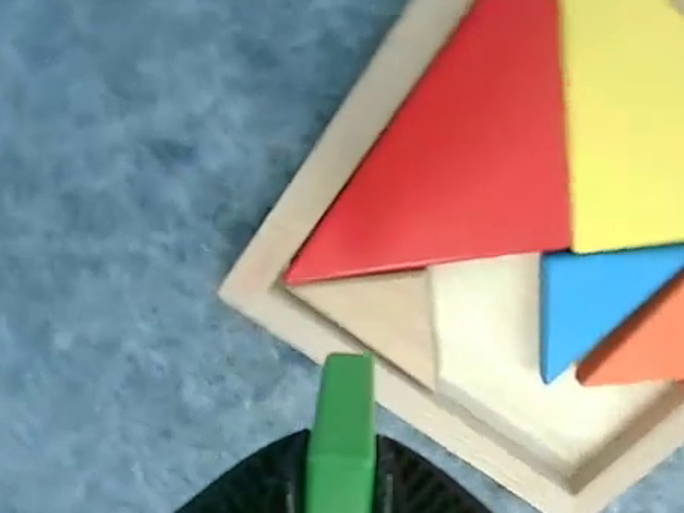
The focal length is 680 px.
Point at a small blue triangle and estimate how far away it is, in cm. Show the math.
Pixel: (602, 299)
Edges: (567, 252), (626, 319)
Size in the image = sqrt((626 - 567)^2 + (319 - 252)^2) = 89 px
Real size: about 2.2 cm
Distance = focal length * real size / size in the image = 680 * 2.2 / 89 = 16.8 cm
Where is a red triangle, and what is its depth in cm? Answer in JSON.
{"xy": [461, 162], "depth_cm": 14.8}
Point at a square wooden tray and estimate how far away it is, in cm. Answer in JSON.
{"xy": [267, 288], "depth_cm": 16.6}
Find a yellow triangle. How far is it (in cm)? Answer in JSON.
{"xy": [678, 102], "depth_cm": 14.1}
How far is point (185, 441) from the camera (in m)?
0.20
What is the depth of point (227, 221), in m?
0.17
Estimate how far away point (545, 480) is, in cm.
18.8
